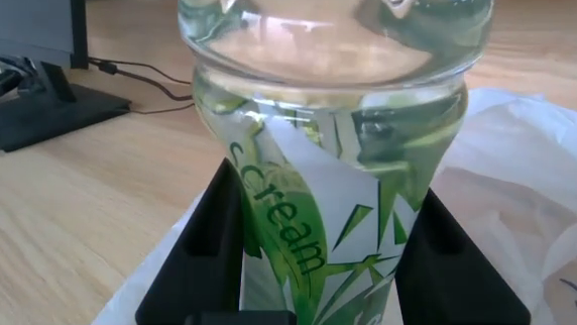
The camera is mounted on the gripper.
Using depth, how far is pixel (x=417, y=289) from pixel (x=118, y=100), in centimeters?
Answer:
56.8 cm
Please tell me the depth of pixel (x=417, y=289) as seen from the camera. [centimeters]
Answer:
8.2 cm
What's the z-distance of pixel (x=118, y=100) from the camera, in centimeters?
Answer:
54.0 cm
